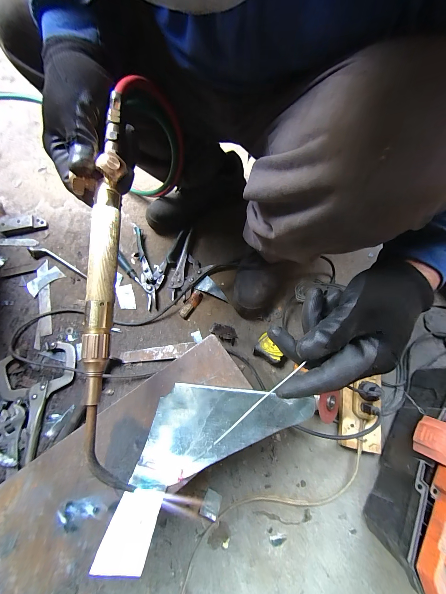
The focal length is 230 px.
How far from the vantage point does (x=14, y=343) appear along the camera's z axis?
0.55 meters

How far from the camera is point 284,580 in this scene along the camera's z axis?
0.43 metres

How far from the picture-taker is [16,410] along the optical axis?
1.592ft

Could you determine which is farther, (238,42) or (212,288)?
(212,288)

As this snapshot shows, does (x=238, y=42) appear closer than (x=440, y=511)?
Yes

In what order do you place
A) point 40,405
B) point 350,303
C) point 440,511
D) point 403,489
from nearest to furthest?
1. point 350,303
2. point 440,511
3. point 403,489
4. point 40,405

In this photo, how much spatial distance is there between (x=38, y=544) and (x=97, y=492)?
68mm

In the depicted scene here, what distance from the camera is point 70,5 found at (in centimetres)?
24.6

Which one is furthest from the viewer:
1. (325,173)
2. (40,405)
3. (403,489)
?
(40,405)

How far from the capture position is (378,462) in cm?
49.6

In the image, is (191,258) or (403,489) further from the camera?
(191,258)

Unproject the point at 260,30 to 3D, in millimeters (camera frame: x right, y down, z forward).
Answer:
(31, -225, 196)

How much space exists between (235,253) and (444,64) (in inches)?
19.93

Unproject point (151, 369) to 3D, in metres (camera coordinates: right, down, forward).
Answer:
(-0.165, 0.168, 0.542)

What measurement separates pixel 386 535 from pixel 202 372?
43.8 centimetres

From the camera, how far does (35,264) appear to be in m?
0.64

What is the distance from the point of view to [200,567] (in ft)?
1.41

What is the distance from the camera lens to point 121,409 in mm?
288

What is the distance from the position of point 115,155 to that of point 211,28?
0.15 m

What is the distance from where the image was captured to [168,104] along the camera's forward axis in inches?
14.76

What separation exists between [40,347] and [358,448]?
743mm

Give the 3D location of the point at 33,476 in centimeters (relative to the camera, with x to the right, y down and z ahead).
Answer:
(-21.4, 20.2, 26.3)

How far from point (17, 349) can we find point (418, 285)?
0.75 metres
